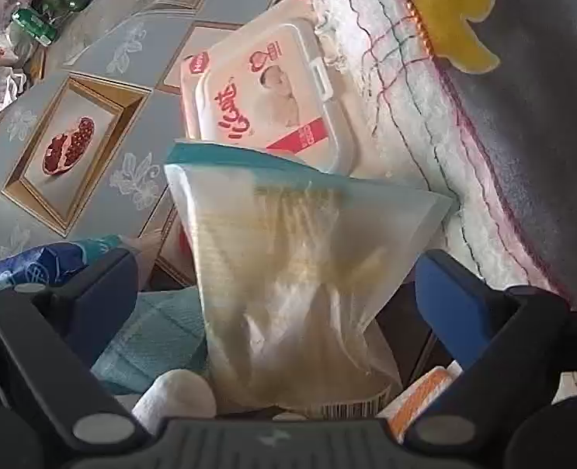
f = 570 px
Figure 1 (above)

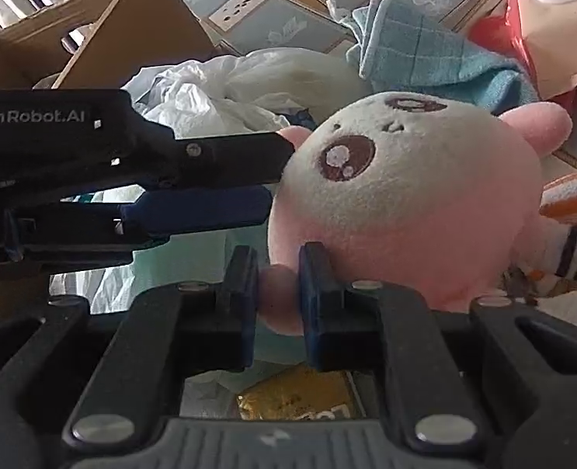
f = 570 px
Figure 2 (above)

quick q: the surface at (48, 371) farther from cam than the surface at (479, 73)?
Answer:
no
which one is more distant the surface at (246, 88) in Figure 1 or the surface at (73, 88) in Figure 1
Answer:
surface at (73, 88) in Figure 1
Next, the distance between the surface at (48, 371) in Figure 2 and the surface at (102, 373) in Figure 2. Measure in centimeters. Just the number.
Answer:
1.0
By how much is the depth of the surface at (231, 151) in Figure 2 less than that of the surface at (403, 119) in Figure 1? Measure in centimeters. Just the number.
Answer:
3.2
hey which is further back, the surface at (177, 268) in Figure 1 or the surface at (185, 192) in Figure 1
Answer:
surface at (177, 268) in Figure 1
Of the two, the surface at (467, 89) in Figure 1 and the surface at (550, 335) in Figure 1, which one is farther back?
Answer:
surface at (467, 89) in Figure 1
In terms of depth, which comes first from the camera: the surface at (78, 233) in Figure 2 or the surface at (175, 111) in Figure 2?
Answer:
surface at (78, 233) in Figure 2
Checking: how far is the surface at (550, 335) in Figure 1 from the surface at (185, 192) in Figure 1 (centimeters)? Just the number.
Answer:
16.6
